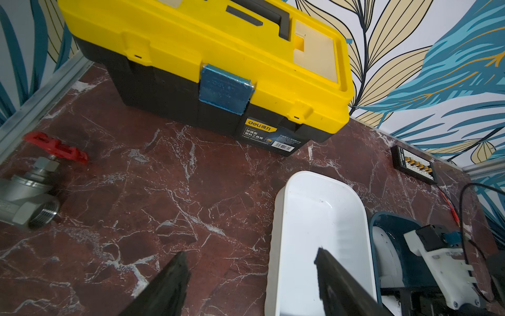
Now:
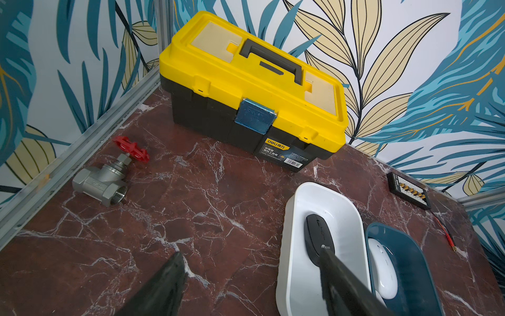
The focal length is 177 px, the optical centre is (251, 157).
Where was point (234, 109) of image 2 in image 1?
[194, 82]
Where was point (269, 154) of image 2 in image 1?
[252, 137]
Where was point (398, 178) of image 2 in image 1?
[404, 151]
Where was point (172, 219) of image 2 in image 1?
[128, 235]
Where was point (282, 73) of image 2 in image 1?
[261, 23]
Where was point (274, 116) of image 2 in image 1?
[251, 89]
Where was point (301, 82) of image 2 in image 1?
[288, 36]
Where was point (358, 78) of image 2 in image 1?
[364, 30]
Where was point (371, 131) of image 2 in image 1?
[376, 98]
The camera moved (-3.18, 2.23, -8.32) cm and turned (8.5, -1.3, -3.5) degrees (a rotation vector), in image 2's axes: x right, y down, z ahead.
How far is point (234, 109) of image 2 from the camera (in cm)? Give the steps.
In image 1: (194, 82)
Lens distortion: small
Without the rotation = (194, 82) rotated by (-8.5, 1.3, 3.5) degrees = (205, 109)
Shift in x = 205 − 234 = -29 px
Pixels from centre = 205 − 251 = -46 px
Depth = (focal length × move right − pixels from centre × move ahead) / shift = (177 × (-3.18) − (-46) × (-8.32)) / (-29) = (-562.86 − 382.72) / (-29) = -945.58 / (-29) = 32.6 cm
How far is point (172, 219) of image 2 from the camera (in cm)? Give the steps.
In image 1: (128, 235)
Lens distortion: small, but non-square pixels can throw off triangulation
Estimated depth ≈ 31.8 cm
